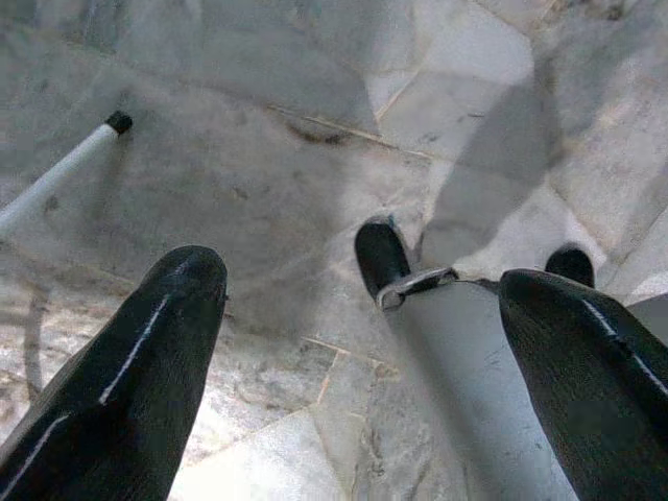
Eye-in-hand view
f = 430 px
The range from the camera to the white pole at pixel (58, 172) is 542 millimetres.
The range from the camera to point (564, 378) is 78 millimetres.
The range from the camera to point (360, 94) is 619 millimetres.
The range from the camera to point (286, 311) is 631 millimetres.
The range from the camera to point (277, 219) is 628 millimetres.
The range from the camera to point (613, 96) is 615 millimetres.
